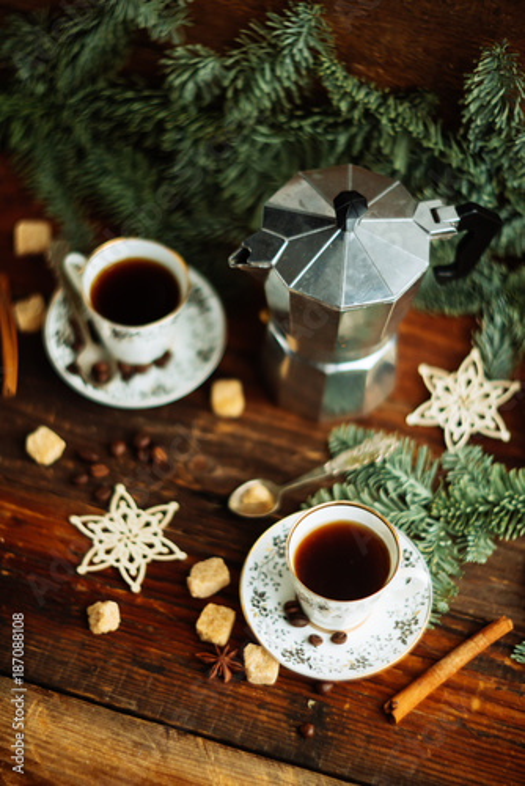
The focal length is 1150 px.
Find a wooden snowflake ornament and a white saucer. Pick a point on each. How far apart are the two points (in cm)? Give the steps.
Wooden snowflake ornament: at (128, 538), depth: about 74.1 cm
White saucer: at (359, 643), depth: about 69.3 cm
Difference across the image: about 15.6 cm
Depth difference = 74.1 - 69.3 = 4.8 cm
Distance = sqrt(difference across the image^2 + depth difference^2) = sqrt(15.6^2 + 4.8^2) = 16.3 cm
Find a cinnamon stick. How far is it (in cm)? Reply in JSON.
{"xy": [445, 668], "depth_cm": 69.8}
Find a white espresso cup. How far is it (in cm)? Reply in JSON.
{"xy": [132, 296], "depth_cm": 76.2}
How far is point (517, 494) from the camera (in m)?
0.725
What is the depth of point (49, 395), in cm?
78.6
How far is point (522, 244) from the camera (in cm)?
75.8
